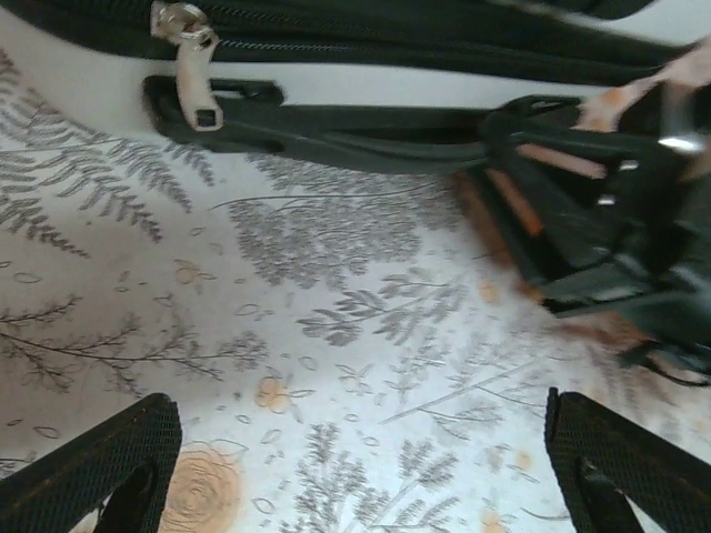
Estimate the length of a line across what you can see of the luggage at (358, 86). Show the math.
Actual span ≈ 25.3 cm
Endpoints: (33, 86), (611, 86)
Span in pixels = 611 - 33 = 578 px
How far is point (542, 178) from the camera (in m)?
0.193
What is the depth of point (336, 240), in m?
0.231
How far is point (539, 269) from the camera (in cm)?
21.3
